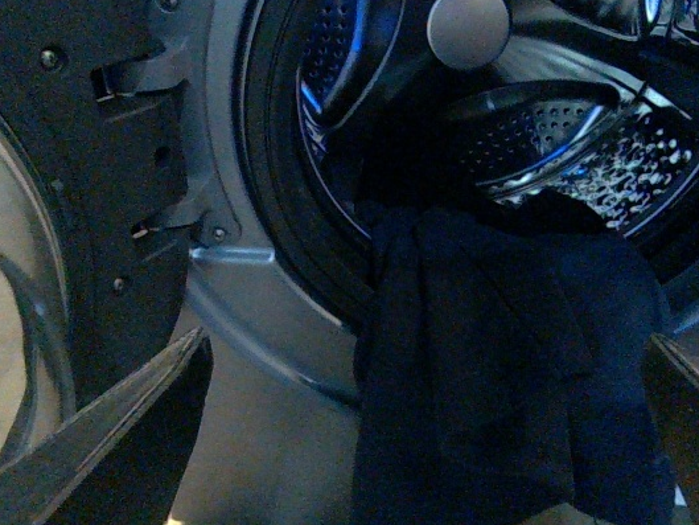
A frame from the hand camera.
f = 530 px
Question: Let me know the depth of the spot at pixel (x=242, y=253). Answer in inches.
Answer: It's roughly 13.8in from the lens.

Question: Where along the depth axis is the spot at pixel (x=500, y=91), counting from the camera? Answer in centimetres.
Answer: I'd say 70.9cm.

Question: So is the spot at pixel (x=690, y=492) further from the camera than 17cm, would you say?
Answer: No

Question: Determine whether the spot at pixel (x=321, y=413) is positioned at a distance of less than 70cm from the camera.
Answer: Yes

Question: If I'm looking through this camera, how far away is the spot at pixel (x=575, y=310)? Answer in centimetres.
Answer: Maybe 37.2cm.

